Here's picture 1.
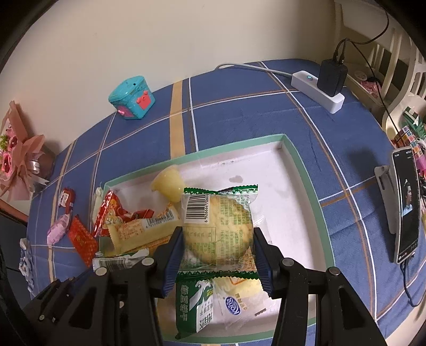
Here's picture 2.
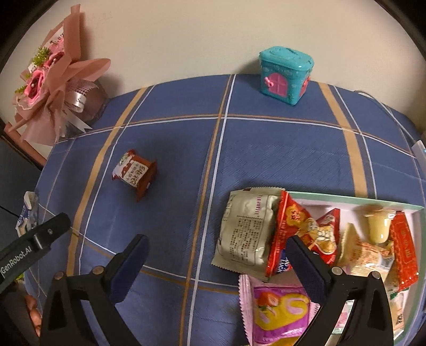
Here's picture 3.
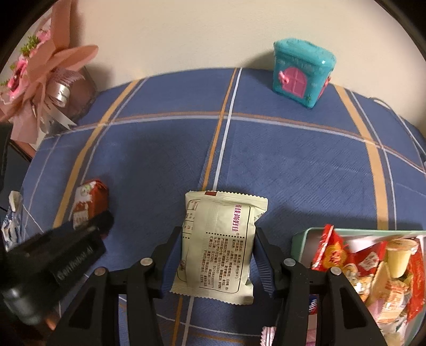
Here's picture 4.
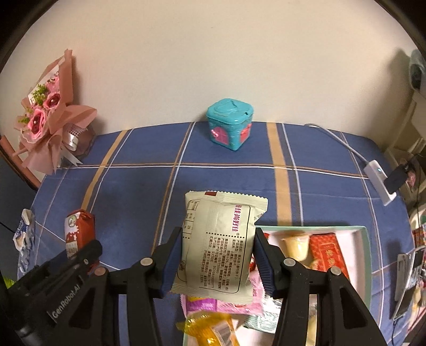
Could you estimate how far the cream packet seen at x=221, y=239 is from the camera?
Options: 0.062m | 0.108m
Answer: 0.108m
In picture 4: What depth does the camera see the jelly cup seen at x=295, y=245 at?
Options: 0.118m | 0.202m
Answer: 0.202m
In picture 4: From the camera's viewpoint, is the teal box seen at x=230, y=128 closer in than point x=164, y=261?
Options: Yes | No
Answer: No
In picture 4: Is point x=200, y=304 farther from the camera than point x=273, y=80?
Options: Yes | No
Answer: No
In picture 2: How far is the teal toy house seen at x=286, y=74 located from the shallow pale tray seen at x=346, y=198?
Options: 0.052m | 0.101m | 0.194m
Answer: 0.194m
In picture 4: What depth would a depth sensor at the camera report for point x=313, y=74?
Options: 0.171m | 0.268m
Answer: 0.268m
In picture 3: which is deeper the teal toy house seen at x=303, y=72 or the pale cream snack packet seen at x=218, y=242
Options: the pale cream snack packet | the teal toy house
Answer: the teal toy house
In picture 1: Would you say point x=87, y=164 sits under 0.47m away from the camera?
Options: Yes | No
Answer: Yes
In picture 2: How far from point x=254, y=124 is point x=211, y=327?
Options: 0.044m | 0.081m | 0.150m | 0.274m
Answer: 0.274m
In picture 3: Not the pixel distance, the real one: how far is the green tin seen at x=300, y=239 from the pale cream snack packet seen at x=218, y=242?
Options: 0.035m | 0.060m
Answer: 0.060m
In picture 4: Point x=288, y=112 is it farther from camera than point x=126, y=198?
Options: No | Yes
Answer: Yes
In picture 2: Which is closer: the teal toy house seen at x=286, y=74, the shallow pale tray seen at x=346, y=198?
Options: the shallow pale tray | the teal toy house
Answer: the shallow pale tray
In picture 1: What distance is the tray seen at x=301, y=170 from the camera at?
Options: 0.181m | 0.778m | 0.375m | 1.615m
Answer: 0.181m
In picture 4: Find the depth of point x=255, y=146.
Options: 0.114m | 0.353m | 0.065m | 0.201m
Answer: 0.353m
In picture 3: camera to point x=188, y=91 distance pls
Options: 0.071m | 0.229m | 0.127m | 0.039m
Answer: 0.229m
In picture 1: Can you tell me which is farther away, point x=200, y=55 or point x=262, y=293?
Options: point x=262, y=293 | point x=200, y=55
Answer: point x=200, y=55
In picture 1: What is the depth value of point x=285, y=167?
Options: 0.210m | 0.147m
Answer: 0.210m
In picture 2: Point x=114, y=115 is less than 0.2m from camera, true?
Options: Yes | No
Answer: No
